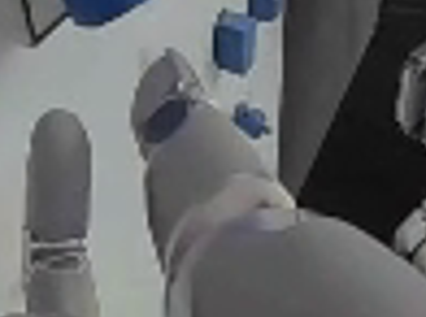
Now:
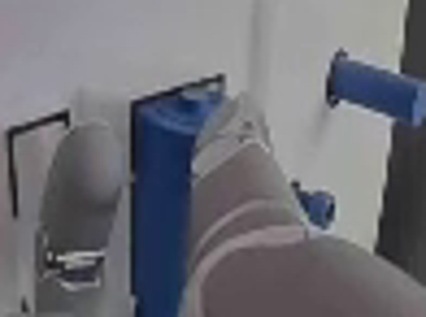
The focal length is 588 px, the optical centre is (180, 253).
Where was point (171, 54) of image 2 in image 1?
out of view
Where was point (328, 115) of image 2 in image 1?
out of view
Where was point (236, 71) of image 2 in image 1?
out of view
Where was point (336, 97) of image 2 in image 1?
out of view
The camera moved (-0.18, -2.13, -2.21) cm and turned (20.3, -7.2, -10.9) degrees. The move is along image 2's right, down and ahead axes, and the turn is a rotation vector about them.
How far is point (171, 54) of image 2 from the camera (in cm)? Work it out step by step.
Same point in image 1: out of view, so can't triangulate
Depth by eye ≈ 17.7 cm
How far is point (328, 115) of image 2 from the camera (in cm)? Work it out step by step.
Same point in image 1: out of view, so can't triangulate
Depth by eye ≈ 26.1 cm
